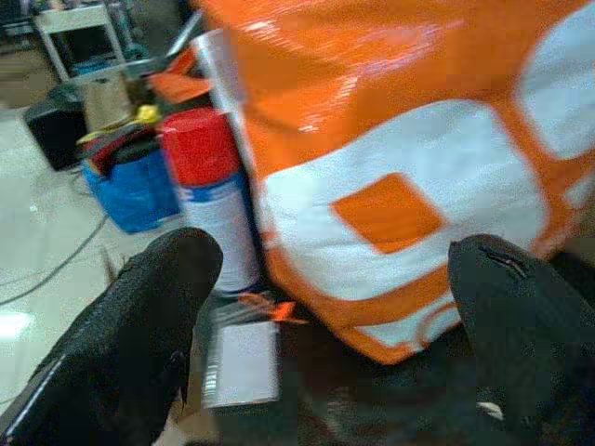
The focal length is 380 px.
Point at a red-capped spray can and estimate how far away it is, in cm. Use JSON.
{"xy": [197, 137], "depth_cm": 28.6}
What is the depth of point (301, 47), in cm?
19.7
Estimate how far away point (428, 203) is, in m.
0.239
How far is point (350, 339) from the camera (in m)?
0.316
